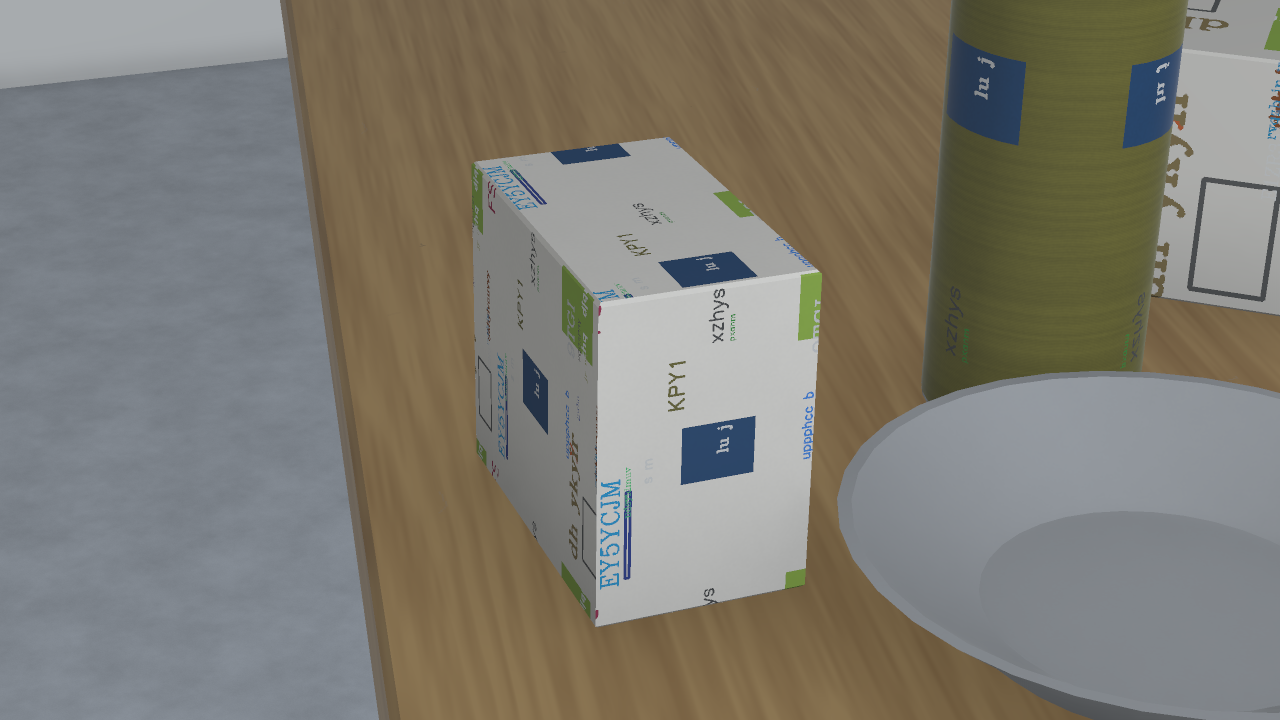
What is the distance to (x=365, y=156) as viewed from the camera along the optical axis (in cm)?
72.0

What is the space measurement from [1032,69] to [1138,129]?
0.029 metres

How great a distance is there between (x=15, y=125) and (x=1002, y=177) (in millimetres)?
2524

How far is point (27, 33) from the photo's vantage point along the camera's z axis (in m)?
2.983

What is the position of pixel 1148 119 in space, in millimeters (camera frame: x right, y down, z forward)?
(114, -54, 519)

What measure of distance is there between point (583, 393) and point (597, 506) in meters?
0.023

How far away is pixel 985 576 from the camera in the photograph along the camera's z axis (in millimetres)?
495

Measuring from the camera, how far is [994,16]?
511mm

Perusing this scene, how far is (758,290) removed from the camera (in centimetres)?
46.0

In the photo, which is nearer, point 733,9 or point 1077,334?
point 1077,334

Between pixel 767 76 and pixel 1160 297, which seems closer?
pixel 1160 297

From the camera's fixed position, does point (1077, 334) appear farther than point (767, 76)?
No

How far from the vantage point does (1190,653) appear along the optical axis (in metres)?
0.470

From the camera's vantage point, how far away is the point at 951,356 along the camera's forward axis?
55.2cm

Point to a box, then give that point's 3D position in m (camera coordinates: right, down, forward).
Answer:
[644,376], at (0.001, 0.003, 0.459)

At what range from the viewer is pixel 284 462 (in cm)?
211.8

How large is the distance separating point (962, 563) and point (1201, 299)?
170 millimetres

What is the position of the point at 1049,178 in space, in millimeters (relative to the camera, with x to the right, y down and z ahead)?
(92, -41, 519)
